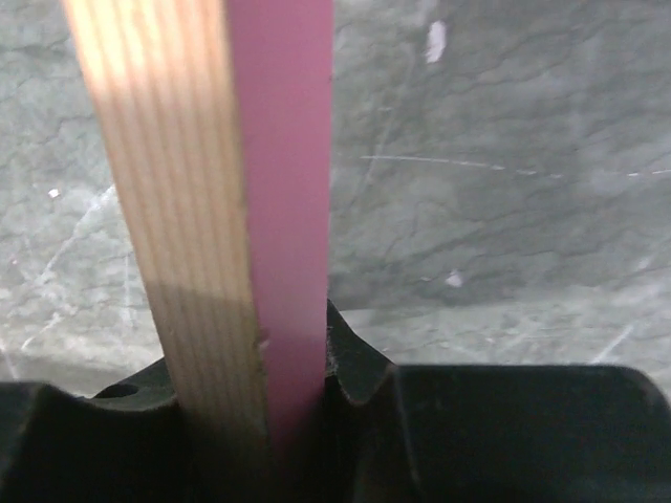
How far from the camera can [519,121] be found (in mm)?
109

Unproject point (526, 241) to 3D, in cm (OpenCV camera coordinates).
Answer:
(5.2, -0.3, 12.7)

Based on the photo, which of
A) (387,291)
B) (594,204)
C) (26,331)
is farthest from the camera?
(26,331)

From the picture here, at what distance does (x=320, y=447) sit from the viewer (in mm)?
83

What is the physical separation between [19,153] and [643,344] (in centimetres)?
20.3

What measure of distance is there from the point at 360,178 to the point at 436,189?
0.020 metres

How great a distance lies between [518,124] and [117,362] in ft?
0.615

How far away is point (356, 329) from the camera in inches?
6.27

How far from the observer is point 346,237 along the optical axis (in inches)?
5.39

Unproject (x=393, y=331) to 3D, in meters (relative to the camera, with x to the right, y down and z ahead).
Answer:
(0.019, 0.027, 0.157)

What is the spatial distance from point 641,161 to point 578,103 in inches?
0.84

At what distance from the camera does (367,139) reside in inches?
4.63

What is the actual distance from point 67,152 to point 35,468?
0.418 feet

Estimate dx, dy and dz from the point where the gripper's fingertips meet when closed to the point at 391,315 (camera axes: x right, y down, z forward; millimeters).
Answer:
(35, 3, 4)

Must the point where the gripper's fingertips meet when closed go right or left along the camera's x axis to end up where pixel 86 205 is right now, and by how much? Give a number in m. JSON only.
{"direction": "left", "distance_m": 0.068}

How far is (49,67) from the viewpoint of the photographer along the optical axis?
4.75 inches

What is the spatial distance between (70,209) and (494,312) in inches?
5.70

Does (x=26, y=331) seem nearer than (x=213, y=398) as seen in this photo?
No

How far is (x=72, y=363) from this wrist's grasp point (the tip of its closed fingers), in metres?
0.131

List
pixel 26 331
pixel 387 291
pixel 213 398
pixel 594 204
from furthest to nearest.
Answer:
pixel 26 331
pixel 387 291
pixel 594 204
pixel 213 398

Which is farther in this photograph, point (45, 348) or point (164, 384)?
point (45, 348)

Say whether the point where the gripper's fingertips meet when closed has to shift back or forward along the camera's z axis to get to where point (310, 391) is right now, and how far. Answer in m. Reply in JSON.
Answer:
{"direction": "back", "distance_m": 0.074}

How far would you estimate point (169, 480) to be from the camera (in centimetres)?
6.3

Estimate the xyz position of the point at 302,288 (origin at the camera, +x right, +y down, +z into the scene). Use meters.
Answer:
(-0.005, 0.005, 0.061)

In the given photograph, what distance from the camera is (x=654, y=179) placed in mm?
111

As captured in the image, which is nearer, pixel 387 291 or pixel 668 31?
pixel 668 31

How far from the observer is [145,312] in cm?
17.6
